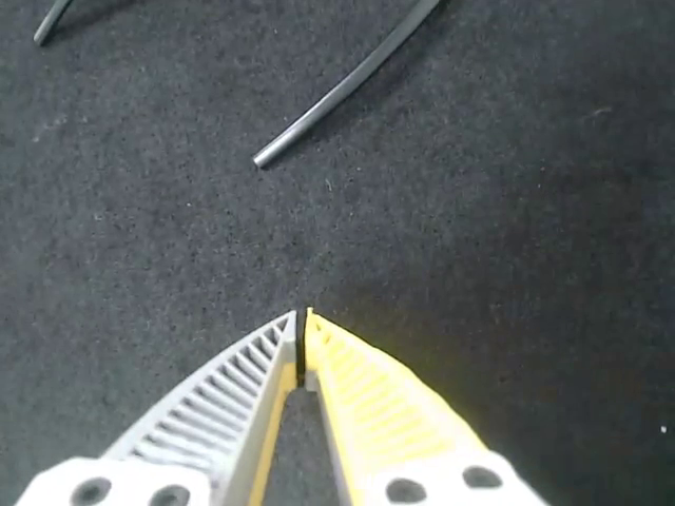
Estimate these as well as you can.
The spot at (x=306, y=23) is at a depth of 6 in.
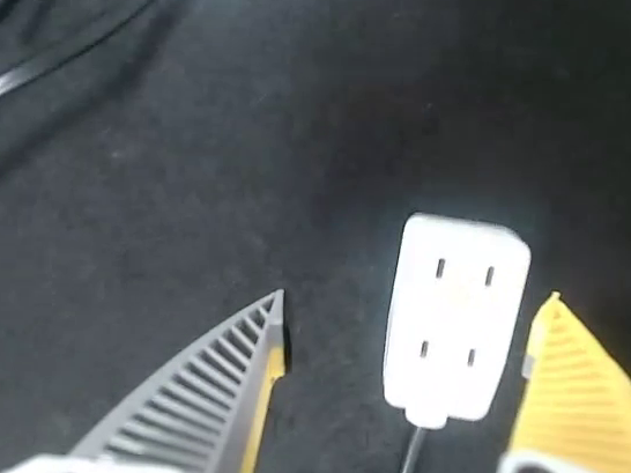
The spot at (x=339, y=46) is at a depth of 6 in.
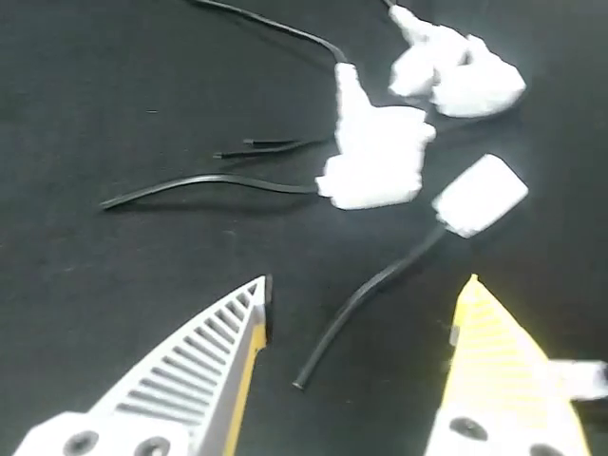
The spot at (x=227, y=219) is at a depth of 10 in.
